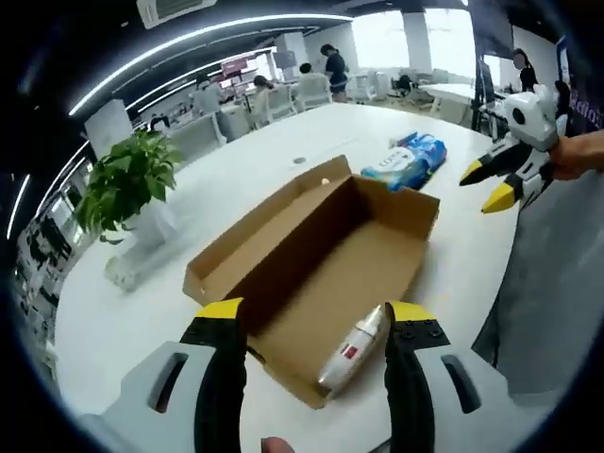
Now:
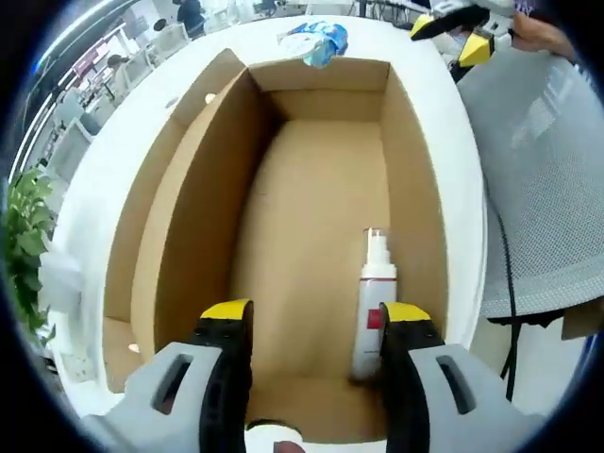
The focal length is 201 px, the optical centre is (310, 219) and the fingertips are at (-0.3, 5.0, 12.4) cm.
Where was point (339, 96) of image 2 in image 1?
[404, 216]
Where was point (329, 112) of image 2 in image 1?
[396, 224]
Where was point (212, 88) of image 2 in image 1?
[328, 175]
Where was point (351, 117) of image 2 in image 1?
[410, 232]
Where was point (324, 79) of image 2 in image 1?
[396, 201]
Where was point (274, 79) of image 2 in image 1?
[366, 189]
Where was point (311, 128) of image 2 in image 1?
[382, 231]
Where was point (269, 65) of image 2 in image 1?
[365, 179]
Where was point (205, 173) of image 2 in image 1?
[303, 233]
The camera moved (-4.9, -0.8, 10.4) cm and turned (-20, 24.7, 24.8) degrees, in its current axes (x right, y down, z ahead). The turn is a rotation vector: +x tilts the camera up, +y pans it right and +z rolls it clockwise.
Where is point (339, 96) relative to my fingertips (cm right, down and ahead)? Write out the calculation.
Same point in image 1: (404, 216)
Lens distortion: too large to triangulate
Estimated depth: about 19.5 cm
Right of the camera: about 3.3 cm
Down from the camera: about -13.9 cm
Offset = (right, down, depth) - fingertips = (3.3, -13.9, 19.5) - (-0.3, 5.0, 12.4) = (3.6, -18.9, 7.1) cm
Between the fingers? no
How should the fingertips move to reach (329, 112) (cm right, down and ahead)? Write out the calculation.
Same point in image 1: (396, 224)
Lens distortion: too large to triangulate
Estimated depth: about 21.8 cm
Right of the camera: about 2.3 cm
Down from the camera: about -12.9 cm
Offset = (right, down, depth) - fingertips = (2.3, -12.9, 21.8) - (-0.3, 5.0, 12.4) = (2.6, -17.9, 9.4) cm
Between the fingers? no
